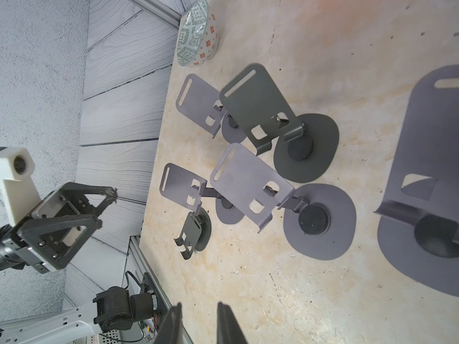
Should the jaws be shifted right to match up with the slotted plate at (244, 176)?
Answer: Yes
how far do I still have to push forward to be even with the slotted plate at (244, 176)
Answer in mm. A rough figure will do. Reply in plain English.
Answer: In the pointing direction, the distance still to close between the jaws and the slotted plate at (244, 176) is 145 mm.
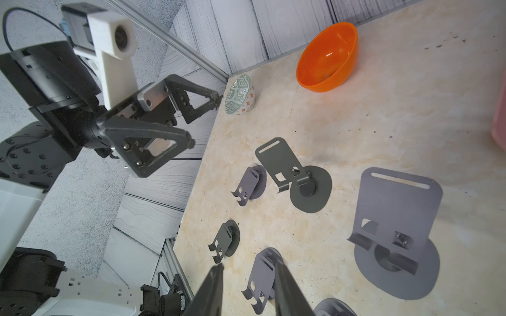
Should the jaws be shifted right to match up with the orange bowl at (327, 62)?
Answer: Yes
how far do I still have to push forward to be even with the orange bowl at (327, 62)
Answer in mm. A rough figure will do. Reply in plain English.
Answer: In the pointing direction, the distance still to close between the jaws and the orange bowl at (327, 62) is 336 mm.
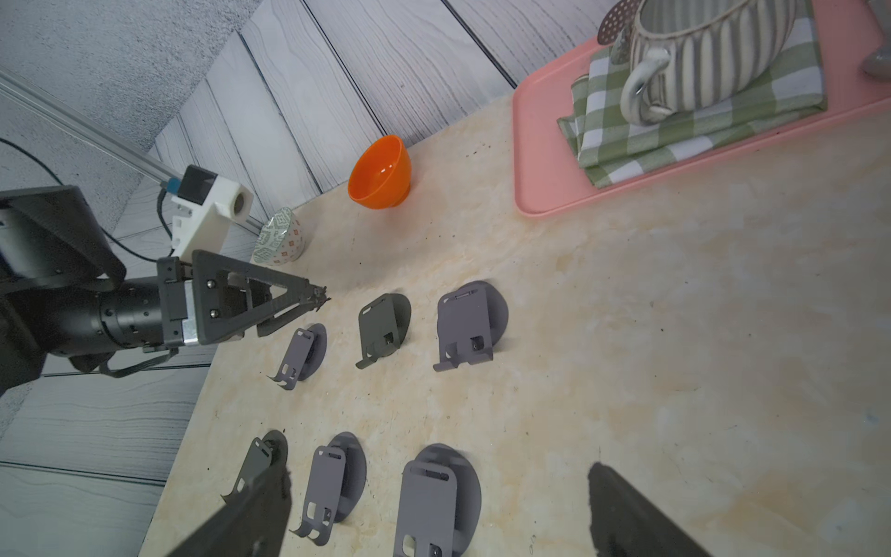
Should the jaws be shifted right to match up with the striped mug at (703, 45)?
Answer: Yes
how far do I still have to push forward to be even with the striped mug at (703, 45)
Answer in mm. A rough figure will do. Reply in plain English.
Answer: In the pointing direction, the distance still to close between the jaws and the striped mug at (703, 45) is 203 mm.
